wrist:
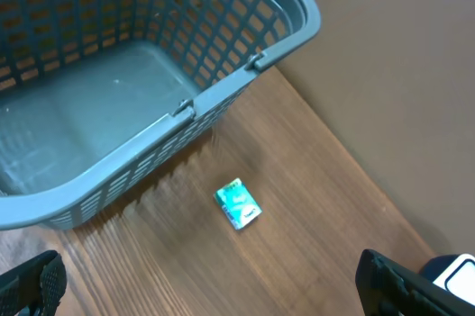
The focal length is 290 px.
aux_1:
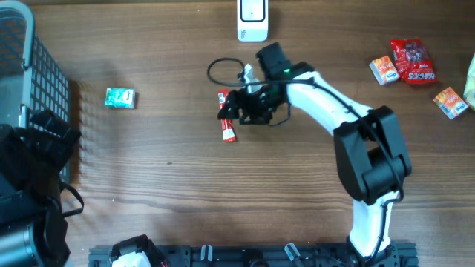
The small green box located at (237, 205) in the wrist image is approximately 0.055 metres in width.
